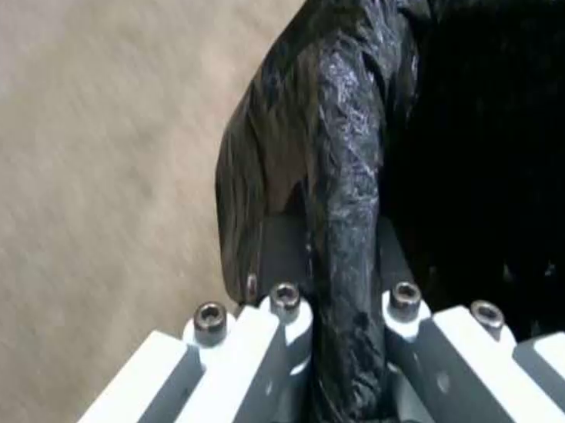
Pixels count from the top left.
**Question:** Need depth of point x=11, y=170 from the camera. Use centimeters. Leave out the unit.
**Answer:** 43.2

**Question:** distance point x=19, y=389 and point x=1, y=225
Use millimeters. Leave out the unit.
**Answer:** 139

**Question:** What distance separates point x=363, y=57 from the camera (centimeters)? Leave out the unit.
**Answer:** 11.3

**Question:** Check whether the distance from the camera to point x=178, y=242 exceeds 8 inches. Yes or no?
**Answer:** yes

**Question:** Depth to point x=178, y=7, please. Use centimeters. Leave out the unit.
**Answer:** 71.1

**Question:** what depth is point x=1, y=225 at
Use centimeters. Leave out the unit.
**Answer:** 40.0

